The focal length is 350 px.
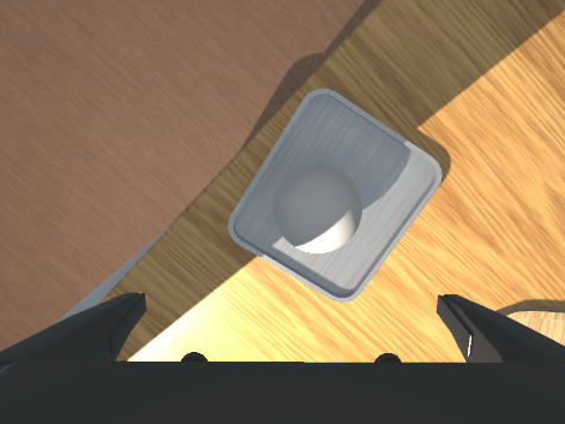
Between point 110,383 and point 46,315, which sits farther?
point 46,315

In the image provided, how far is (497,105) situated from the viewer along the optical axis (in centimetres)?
27.7

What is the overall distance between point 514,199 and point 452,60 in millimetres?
129

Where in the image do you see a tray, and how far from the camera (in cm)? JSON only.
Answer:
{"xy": [379, 179], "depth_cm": 29.3}

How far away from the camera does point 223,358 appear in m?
0.343

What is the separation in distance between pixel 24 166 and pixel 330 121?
1.269 metres

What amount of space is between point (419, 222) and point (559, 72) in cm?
16.1

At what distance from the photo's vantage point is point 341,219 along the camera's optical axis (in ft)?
0.776

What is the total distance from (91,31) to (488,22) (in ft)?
3.849

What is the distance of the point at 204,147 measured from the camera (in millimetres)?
1154

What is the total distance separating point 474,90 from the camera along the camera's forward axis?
27.5cm

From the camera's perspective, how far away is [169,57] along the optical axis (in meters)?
1.088

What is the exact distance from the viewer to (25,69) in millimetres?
1113

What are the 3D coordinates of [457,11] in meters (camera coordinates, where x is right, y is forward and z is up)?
(0.135, 0.261, 0.154)

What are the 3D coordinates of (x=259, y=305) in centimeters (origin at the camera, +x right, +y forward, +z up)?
(-2.0, 32.8, -8.5)

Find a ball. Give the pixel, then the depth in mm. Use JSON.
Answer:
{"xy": [317, 208], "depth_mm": 233}

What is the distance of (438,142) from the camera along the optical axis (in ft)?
0.939
